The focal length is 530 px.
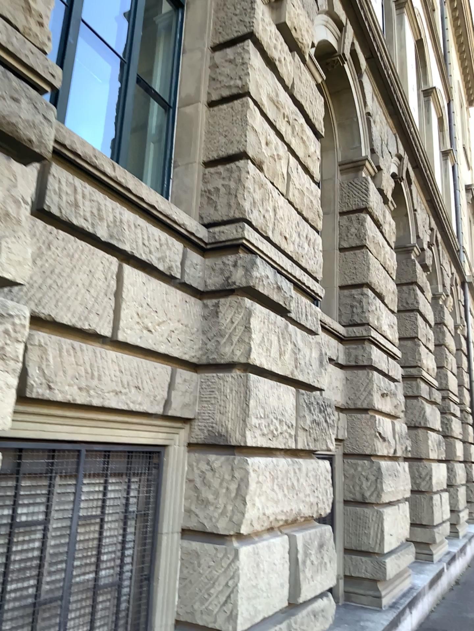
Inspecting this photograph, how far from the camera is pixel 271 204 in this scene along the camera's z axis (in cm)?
407

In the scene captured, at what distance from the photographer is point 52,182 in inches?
96.4

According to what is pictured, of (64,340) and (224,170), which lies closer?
(64,340)

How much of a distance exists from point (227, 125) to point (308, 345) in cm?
183

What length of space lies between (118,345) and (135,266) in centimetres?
48

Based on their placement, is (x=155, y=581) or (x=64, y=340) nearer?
(x=64, y=340)

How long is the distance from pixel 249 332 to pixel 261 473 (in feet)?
2.98

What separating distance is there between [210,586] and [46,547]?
98 centimetres

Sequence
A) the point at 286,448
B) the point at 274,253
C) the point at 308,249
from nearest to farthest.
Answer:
the point at 286,448, the point at 274,253, the point at 308,249

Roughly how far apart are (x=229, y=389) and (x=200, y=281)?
0.77 metres

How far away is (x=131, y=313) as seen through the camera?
2.93 metres

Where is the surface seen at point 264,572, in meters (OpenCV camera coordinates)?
(0.18, 1.68, 3.35)

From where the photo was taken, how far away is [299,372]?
159 inches

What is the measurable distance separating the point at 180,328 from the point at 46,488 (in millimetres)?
1206

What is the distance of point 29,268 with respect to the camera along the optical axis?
7.46ft

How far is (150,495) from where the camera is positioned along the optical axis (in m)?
3.16

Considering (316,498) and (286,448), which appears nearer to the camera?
(286,448)

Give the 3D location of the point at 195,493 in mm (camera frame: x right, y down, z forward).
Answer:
(-250, 1124, 3199)

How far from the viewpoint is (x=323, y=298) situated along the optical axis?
4.91 meters

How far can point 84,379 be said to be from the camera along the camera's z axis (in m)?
2.60

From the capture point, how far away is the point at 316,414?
13.8 feet

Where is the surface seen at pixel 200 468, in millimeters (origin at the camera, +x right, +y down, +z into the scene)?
(-220, 974, 3201)

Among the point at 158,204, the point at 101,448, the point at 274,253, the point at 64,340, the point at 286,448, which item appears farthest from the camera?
the point at 274,253
